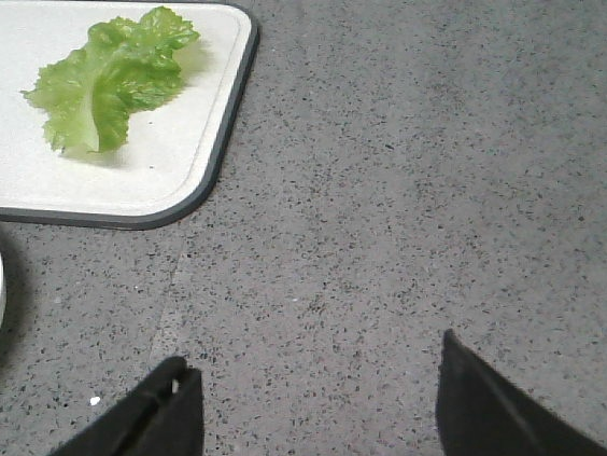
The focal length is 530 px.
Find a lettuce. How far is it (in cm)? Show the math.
Location: (124, 72)
Endpoints: (45, 136), (185, 20)
Span in the image = √((185 − 45)² + (136 − 20)²) = 182 px
True span ≈ 13.9 cm
Distance from the camera = focal length × true span / span in the image = 530 × 13.9 / 182 = 40.5 cm
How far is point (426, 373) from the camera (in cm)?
26.7
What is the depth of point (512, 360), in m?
0.268
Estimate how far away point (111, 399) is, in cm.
26.7
